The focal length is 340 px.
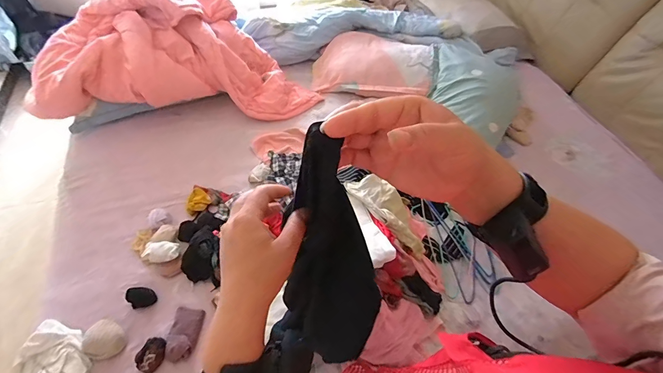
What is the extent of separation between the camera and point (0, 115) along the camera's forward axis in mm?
1898

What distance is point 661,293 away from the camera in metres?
0.290

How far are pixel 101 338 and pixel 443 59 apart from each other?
1.498 m

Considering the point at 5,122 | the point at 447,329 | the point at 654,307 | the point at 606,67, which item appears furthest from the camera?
the point at 5,122

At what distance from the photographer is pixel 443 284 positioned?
100.7 centimetres

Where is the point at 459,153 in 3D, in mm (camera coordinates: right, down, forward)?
(96, -25, 255)

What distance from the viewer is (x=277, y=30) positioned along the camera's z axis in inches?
59.21

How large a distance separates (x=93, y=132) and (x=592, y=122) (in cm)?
203.0

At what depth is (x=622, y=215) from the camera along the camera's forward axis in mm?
1307

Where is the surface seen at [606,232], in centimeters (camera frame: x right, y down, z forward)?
(27.2, 4.5, 33.6)

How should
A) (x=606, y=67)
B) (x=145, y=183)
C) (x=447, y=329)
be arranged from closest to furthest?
(x=447, y=329) → (x=145, y=183) → (x=606, y=67)

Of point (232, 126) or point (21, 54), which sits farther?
point (21, 54)

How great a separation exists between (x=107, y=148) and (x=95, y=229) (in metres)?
0.345

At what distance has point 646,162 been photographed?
4.339 ft

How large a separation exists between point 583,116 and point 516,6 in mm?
887

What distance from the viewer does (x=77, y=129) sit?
1239 mm

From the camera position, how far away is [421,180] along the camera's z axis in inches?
11.78

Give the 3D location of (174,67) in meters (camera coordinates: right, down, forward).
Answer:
(-0.567, -0.430, 1.223)

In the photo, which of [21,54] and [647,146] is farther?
[21,54]

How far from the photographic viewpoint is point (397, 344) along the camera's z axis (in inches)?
32.93

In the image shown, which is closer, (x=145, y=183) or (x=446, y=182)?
(x=446, y=182)

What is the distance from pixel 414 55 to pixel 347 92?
12.82 inches

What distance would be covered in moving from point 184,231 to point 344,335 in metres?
0.715
